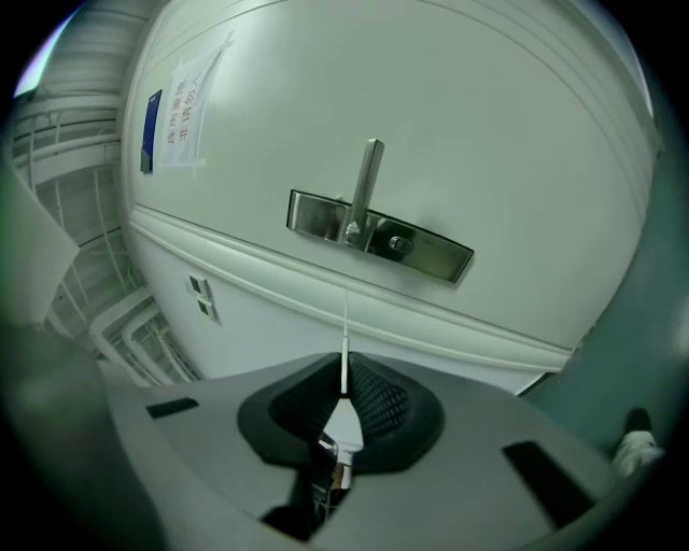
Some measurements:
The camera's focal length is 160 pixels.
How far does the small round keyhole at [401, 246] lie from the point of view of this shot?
~259 mm

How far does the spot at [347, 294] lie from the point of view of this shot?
~330 mm

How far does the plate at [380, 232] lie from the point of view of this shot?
~255 mm

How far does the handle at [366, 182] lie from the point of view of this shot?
~178 mm

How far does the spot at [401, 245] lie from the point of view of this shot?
~257 mm

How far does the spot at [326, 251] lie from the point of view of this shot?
~301 mm

